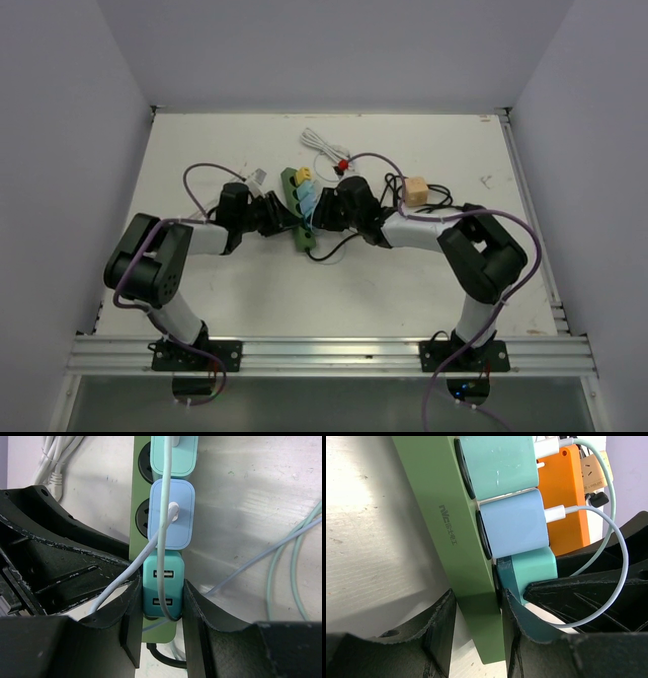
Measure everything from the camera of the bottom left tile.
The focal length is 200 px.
Prompt: Relative to my fingertips, how far to the side is the teal plug near (174,587)? Use a full sentence.
Response: The side offset from the fingertips to the teal plug near (174,587) works out to 0.8 cm to the right.

